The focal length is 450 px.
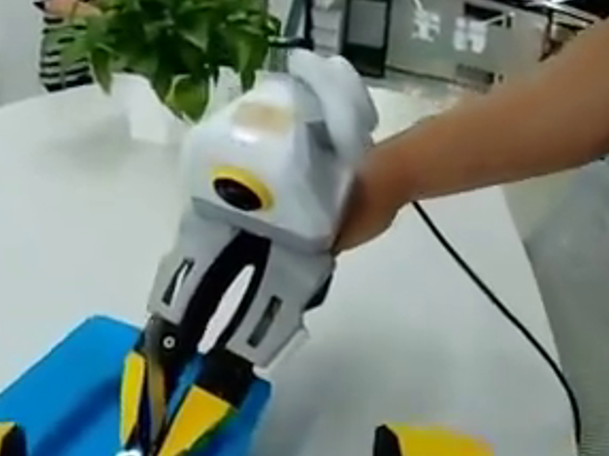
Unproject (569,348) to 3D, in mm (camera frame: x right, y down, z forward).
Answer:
(269, 113, 378)

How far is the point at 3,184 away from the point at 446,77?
5.896 metres

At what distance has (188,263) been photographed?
0.226m

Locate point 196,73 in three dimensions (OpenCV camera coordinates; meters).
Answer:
(-0.159, -0.240, 0.654)

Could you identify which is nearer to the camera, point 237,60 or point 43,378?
point 43,378

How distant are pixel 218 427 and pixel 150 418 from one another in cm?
3.3

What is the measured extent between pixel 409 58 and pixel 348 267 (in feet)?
19.058

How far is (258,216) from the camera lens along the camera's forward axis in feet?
0.654

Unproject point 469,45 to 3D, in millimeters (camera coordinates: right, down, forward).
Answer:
(2286, -2326, 5336)

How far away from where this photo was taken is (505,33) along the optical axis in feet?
16.829

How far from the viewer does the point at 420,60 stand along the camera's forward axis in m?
5.596

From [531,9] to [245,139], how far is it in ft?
20.795

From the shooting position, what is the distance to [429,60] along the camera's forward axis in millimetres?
5563

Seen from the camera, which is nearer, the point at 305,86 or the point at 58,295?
the point at 305,86

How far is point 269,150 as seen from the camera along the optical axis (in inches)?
6.75

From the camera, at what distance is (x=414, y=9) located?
5.373 m

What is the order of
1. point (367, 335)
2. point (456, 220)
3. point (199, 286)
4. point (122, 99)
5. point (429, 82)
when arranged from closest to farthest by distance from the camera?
1. point (199, 286)
2. point (367, 335)
3. point (456, 220)
4. point (122, 99)
5. point (429, 82)

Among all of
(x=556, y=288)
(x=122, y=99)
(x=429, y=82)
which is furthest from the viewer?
(x=429, y=82)

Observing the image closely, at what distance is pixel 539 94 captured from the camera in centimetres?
23.8

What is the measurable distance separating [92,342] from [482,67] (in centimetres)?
612.3

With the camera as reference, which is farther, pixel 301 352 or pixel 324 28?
pixel 324 28

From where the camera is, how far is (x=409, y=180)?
0.258 m

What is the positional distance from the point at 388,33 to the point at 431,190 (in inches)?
236.42
